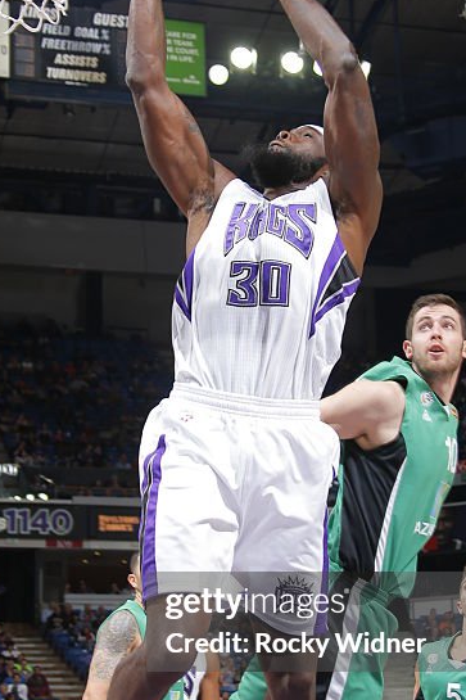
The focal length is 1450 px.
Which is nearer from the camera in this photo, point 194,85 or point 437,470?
point 437,470

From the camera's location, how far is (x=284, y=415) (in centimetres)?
402

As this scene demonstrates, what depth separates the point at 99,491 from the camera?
87.5 feet

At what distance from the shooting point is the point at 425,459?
491 cm

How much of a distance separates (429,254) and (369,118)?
28878 millimetres

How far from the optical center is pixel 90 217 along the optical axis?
3111 cm

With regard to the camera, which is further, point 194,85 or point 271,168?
point 194,85

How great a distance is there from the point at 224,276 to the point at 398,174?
93.0ft

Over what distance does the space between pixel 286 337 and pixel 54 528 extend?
2232cm

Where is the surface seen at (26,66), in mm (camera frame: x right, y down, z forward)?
(-3007, -4123, 21279)

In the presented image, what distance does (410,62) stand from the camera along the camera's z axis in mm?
29342

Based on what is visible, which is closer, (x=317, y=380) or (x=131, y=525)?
(x=317, y=380)

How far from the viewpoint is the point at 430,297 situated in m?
5.13

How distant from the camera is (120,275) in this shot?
3296 centimetres

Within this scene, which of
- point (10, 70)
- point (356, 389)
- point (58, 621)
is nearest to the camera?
point (356, 389)

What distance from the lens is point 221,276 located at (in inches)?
160

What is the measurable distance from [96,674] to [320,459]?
7.91 ft

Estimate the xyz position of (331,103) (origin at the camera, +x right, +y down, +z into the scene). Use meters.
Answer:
(0.27, -0.68, 4.06)

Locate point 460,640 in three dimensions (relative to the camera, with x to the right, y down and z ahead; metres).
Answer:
(1.04, 1.33, 6.59)

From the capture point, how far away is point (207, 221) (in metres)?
4.14

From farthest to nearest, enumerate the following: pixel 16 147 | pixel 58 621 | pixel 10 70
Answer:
pixel 16 147 > pixel 58 621 > pixel 10 70

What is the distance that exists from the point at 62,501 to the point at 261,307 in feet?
73.7

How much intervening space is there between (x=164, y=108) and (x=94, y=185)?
26.3m
